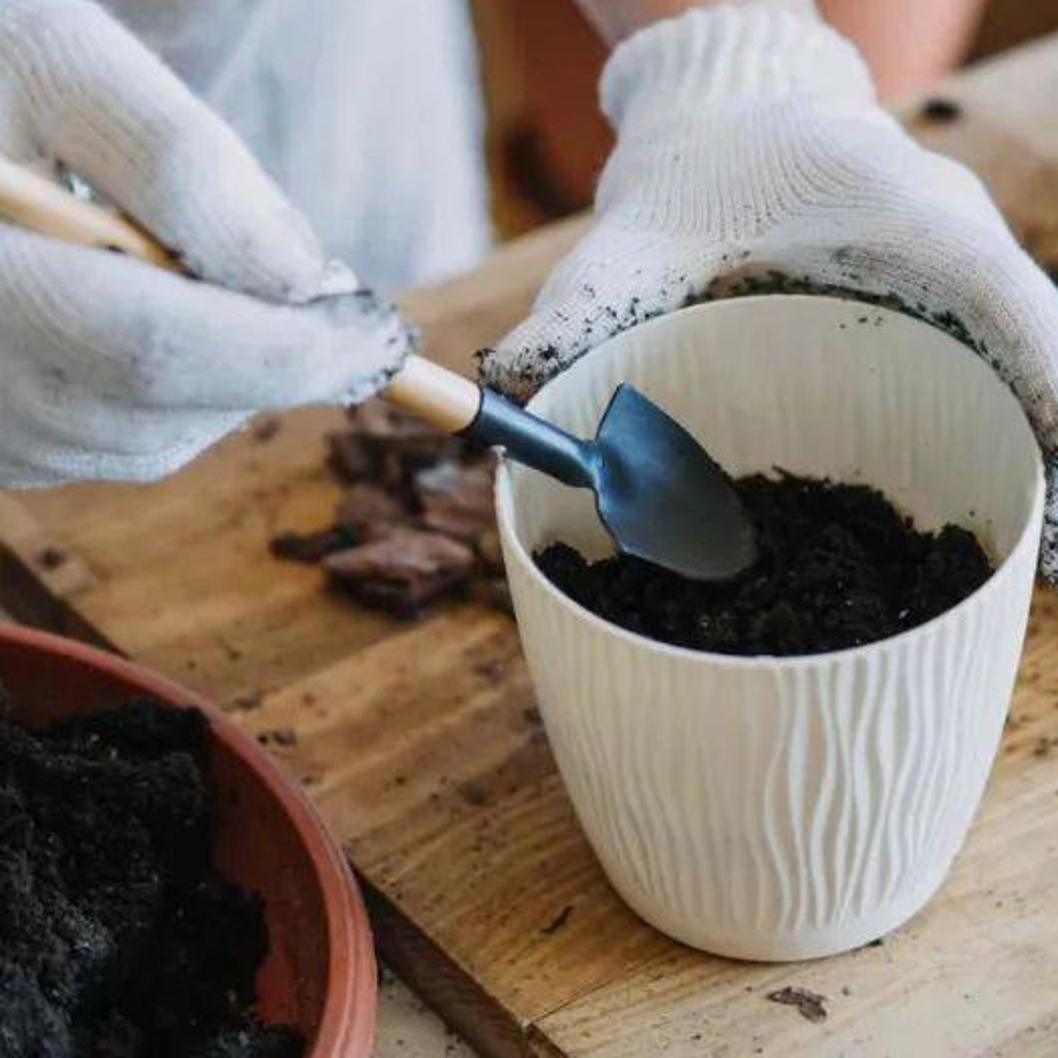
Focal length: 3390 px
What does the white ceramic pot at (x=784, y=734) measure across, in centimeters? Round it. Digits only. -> 14
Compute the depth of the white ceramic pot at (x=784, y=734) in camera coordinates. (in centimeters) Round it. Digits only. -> 71
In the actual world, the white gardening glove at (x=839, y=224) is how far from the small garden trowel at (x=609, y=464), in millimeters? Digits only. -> 86
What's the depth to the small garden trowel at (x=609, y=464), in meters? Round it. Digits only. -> 0.76
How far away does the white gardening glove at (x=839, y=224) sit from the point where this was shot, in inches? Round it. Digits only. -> 32
